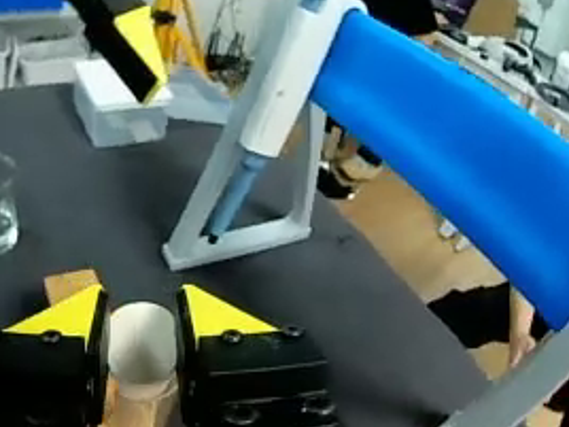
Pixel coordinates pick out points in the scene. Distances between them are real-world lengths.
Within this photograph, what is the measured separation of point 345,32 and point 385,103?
0.057m

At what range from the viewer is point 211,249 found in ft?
1.430

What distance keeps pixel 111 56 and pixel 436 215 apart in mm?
2072

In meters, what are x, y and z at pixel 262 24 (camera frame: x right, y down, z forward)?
(-0.105, -1.207, 2.726)

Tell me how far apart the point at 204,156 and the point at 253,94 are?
273 mm

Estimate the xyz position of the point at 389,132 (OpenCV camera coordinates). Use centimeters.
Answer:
(6.3, -4.4, 25.8)

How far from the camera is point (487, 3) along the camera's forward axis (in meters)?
2.759

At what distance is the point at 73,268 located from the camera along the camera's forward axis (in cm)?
37.8

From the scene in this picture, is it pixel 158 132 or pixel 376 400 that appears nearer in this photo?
pixel 376 400

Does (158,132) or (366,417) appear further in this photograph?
(158,132)

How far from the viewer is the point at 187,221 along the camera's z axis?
40.1cm

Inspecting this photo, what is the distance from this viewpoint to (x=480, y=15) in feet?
9.180

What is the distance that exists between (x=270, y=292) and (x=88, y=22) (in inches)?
12.50

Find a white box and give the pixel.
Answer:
(119, 103)

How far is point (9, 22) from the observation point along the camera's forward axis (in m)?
1.606

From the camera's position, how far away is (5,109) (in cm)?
52.3

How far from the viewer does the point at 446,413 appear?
0.375 meters

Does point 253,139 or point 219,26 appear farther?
point 219,26
